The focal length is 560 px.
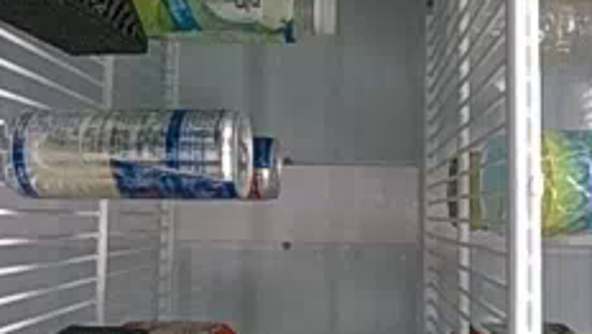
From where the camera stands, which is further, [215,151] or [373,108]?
[373,108]

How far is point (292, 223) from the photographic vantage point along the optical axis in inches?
23.63

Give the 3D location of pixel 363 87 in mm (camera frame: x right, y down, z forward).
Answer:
(75, -86, 608)

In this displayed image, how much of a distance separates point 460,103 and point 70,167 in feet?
0.901

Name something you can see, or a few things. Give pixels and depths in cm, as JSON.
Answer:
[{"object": "back can", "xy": [266, 164], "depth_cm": 43.9}]

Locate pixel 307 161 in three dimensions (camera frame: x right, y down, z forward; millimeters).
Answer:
(14, -5, 611)

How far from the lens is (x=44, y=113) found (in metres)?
0.335

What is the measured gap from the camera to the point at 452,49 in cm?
43.9

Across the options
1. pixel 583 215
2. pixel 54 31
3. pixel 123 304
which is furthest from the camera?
pixel 123 304

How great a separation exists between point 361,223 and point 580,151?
313mm

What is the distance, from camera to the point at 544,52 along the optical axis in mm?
438

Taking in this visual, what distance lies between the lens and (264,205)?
0.604 m

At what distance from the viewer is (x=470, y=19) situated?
40.7 centimetres

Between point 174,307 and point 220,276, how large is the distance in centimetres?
6.1

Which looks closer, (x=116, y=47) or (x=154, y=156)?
(x=116, y=47)

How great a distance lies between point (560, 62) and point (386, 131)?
19.6 cm

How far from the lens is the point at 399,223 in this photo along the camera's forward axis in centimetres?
58.5

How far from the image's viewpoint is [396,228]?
1.919 ft
